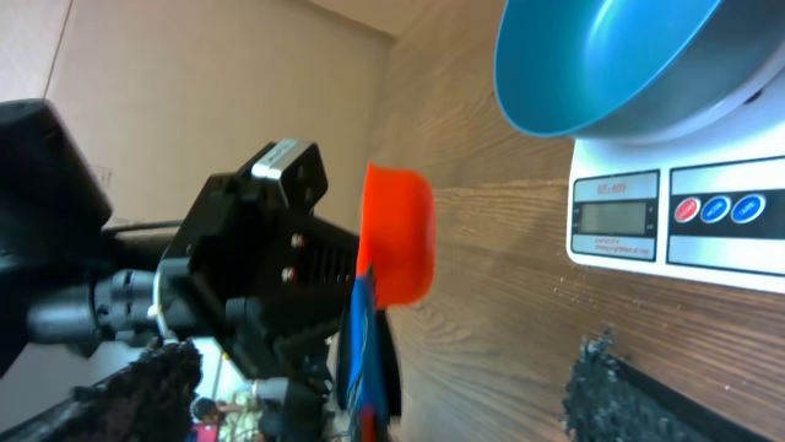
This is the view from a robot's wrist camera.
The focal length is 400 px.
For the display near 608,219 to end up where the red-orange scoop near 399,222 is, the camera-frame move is 14.6 centimeters left, 0.1 centimeters down and 12.4 centimeters back.
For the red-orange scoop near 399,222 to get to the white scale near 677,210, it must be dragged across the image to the right.
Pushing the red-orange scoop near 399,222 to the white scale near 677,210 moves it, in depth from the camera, farther
